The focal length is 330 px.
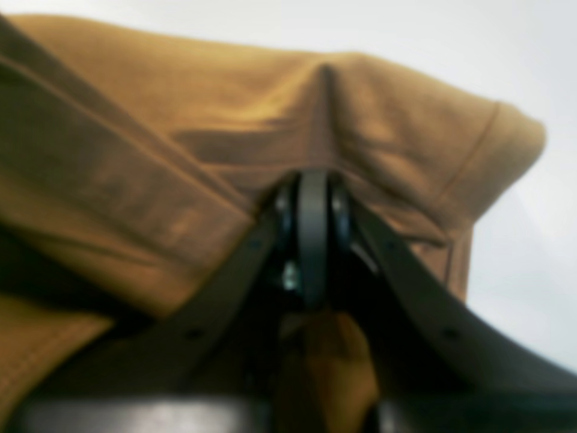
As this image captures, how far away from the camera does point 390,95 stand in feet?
0.368

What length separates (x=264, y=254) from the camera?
0.080m

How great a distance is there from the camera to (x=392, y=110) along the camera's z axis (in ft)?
0.370

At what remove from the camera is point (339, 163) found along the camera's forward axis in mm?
120

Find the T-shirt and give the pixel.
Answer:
(177, 138)

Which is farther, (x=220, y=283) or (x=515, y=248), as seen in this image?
(x=515, y=248)

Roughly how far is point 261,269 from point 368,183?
0.060m

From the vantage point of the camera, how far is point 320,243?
9.4cm

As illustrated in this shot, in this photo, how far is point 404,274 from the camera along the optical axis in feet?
0.226

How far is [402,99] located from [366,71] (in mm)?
16

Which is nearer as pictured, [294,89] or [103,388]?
[103,388]

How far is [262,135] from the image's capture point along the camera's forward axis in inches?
4.55

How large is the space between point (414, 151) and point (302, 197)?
1.84 inches

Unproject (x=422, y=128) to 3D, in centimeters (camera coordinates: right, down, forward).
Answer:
(4.7, -3.1, 11.2)

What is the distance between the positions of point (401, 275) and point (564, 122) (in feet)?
0.516

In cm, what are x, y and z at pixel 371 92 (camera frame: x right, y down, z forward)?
(2.9, -4.3, 11.2)

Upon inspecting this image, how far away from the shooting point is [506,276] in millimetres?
123
